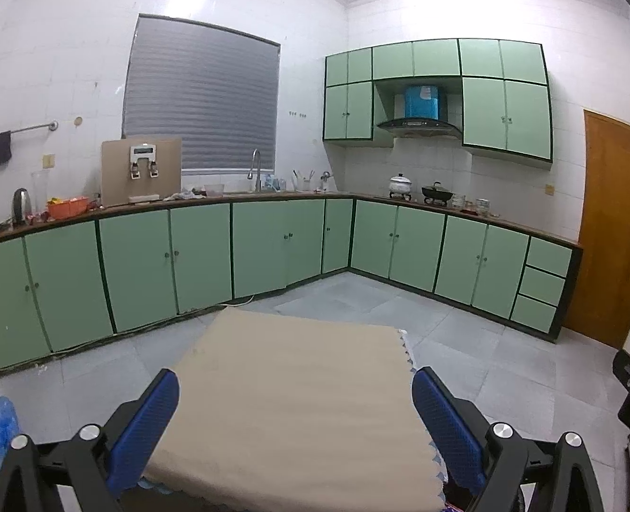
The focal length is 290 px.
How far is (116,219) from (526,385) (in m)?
2.447

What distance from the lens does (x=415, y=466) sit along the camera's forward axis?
0.356 m

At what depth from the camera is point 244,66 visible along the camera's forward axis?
83.71 inches

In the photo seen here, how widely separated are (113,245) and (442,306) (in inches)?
94.10

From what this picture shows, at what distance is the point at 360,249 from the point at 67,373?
259.7 centimetres

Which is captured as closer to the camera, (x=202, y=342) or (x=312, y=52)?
(x=202, y=342)

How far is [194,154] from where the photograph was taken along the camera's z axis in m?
2.028

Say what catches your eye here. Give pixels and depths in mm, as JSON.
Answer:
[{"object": "low table", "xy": [296, 405], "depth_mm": 494}]

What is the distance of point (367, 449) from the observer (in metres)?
0.395

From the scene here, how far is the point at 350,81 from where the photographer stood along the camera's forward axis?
8.587ft

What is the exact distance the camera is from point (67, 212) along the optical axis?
1033mm

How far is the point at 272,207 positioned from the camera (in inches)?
80.94

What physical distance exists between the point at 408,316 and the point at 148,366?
174.2 cm

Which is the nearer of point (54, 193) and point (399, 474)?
point (399, 474)

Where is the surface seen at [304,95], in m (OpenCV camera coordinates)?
(-0.082, -1.679, 2.689)

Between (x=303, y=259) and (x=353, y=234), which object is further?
(x=353, y=234)

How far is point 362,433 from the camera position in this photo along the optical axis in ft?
1.420

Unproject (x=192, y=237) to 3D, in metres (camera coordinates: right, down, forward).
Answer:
(-0.740, -0.126, 1.653)
